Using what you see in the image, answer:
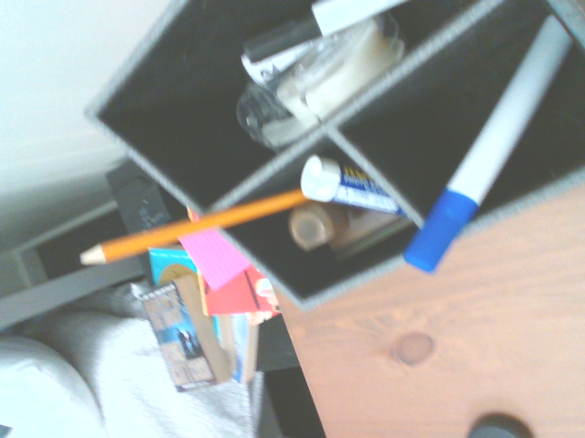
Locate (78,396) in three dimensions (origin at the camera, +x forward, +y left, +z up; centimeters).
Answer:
(98.7, 38.0, -32.2)

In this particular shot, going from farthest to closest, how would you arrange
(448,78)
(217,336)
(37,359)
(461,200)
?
(37,359) > (217,336) > (448,78) > (461,200)

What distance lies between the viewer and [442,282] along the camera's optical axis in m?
0.31

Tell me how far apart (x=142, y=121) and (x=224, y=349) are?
1.955 ft

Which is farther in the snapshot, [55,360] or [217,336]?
[55,360]

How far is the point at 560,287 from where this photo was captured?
276 mm

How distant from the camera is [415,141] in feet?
0.82

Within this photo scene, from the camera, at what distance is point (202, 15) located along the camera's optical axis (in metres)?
0.22

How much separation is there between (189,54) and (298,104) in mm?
53

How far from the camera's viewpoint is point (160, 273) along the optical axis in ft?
2.75

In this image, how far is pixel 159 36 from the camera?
0.22 metres

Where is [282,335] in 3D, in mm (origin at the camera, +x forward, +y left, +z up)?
(780, 15, -171)

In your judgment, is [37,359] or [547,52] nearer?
[547,52]

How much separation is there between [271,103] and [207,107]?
0.04 metres

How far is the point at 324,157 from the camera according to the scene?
0.789ft

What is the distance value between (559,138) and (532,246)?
0.06 m

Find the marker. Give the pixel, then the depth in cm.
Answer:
(498, 151), 20.9 cm

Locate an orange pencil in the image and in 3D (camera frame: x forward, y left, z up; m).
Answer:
(196, 224), at (0.239, 0.042, -0.005)

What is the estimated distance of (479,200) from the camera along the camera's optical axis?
0.686ft
